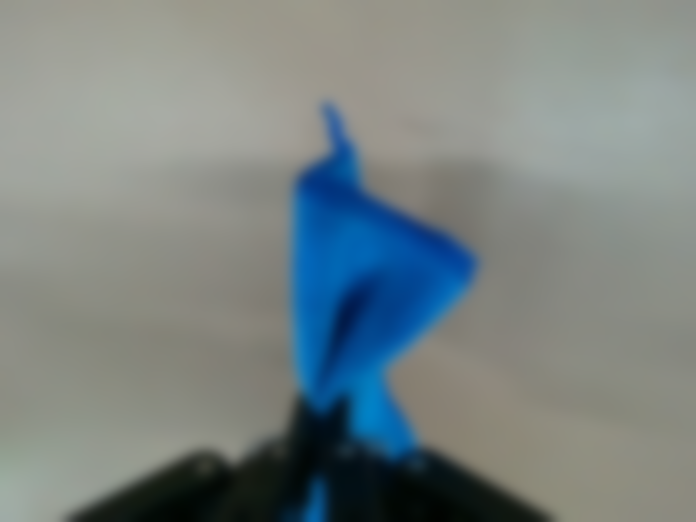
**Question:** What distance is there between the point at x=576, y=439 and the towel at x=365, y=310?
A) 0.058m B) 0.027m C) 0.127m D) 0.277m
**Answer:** D

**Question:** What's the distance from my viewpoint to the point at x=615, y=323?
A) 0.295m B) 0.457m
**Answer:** A

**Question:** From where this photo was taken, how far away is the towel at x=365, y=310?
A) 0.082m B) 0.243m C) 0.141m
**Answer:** C

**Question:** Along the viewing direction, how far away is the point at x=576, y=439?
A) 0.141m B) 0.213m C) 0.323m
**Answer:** C

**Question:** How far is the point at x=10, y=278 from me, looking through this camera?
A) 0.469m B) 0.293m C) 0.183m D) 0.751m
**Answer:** A

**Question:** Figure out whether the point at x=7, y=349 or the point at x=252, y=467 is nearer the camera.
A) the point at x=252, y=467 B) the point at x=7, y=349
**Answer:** A

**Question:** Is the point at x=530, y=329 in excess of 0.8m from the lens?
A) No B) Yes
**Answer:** A

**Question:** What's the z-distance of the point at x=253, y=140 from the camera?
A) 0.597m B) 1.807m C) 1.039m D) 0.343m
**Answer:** D

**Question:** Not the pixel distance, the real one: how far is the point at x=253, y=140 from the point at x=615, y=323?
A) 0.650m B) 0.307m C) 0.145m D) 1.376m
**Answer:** B

